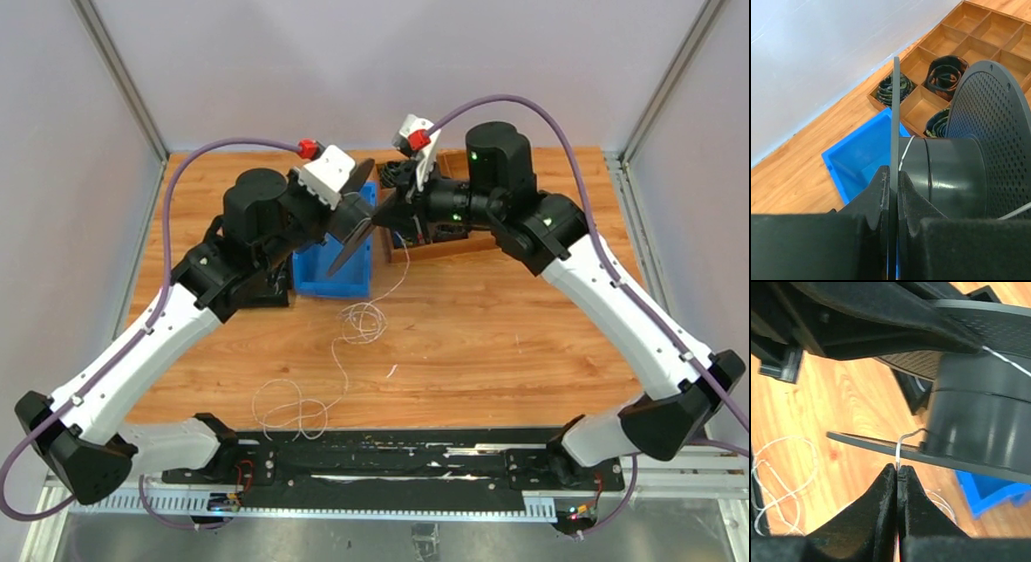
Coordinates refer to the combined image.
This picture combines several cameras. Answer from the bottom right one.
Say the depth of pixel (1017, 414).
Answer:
Approximately 7.8 in.
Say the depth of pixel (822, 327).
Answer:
Approximately 6.2 in.
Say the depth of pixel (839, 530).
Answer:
Approximately 3.2 in.
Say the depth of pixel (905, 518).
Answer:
Approximately 3.6 in.
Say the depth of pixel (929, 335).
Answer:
Approximately 6.7 in.
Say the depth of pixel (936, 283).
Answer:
Approximately 6.1 in.
